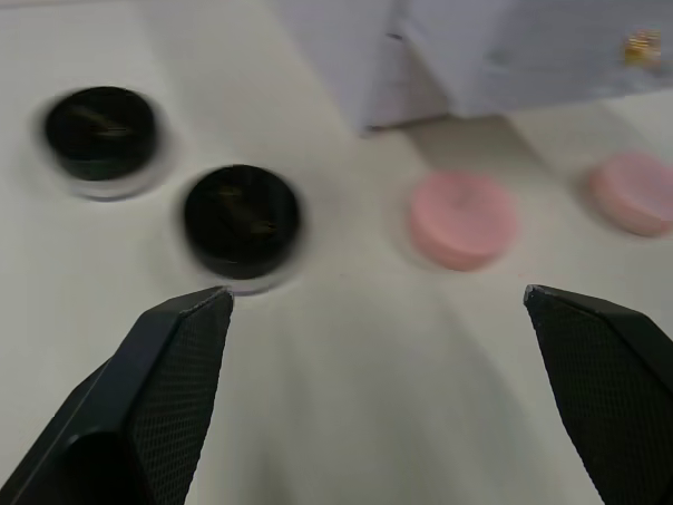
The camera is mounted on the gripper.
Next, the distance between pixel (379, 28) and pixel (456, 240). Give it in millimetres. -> 101
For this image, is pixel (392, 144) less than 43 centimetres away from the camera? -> yes
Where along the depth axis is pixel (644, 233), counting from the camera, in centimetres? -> 23.4
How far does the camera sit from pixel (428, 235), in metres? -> 0.200
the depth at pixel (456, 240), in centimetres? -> 19.8
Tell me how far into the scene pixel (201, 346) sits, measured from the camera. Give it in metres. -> 0.080
